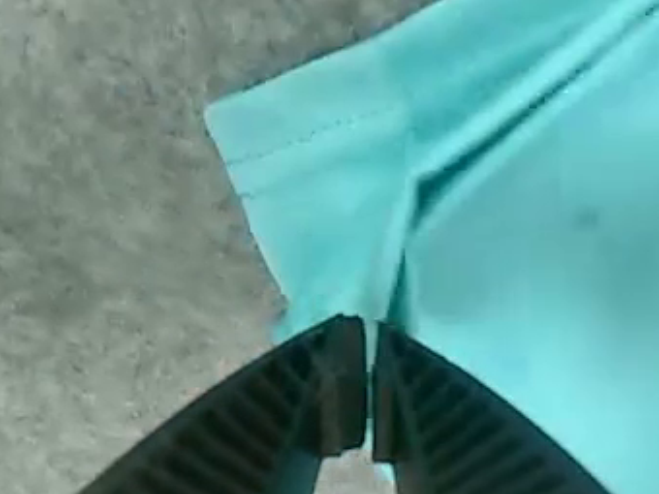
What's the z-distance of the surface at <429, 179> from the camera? 16.3 cm
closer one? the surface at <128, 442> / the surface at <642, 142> the surface at <642, 142>
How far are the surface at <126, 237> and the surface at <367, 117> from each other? 6.3 cm
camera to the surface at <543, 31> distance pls 14.5 cm
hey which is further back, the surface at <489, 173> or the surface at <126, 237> the surface at <126, 237>
